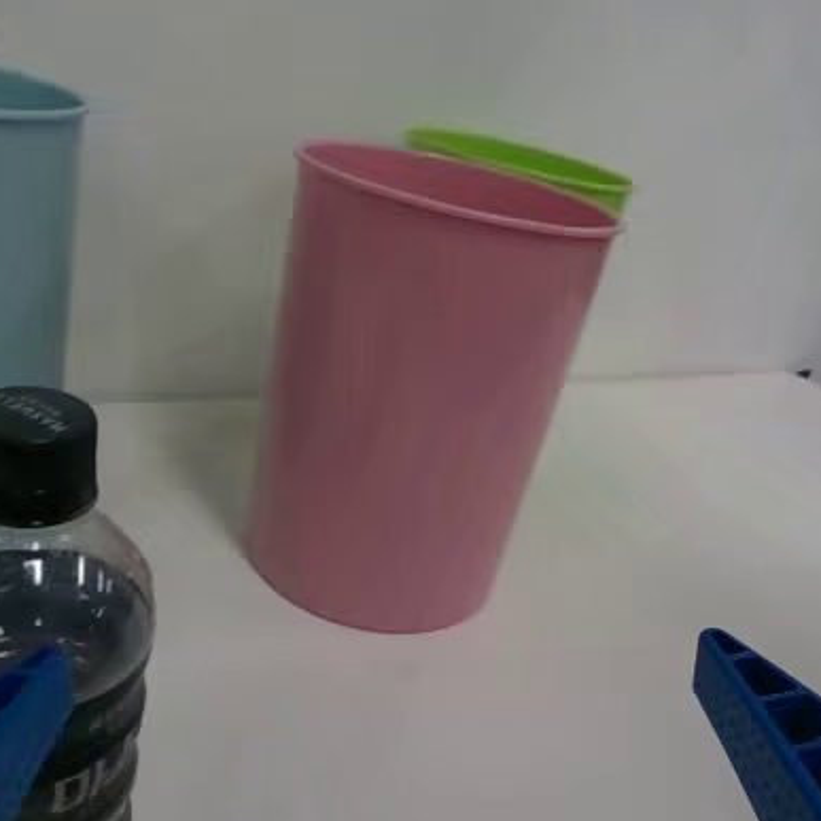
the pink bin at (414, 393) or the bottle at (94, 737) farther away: the pink bin
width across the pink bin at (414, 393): 14.4 centimeters
